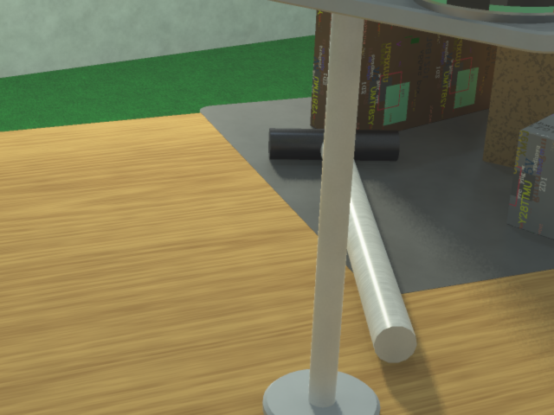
- Report the depth value at point (205, 242). Tell me briefly.
- 72.8 cm, roughly.
- Which is at less depth: the hammer at (362, 236) or point (306, 401)? Answer in a sentence.
- The closer one is point (306, 401).
- How long would a straight line from the hammer at (362, 236) to point (309, 402) be? Answer in a sentence.
- My estimate is 17.4 cm.
- Does the gap between the lens and point (309, 402) exceed 90 cm? Return a boolean.
- False
- Hey, which is nearer the camera, point (487, 137) or point (347, 381)? Answer in a sentence.
- Point (347, 381) is in front.
- Answer this for the image: point (319, 327) closer to the camera than point (477, 52)? Return a boolean.
- True
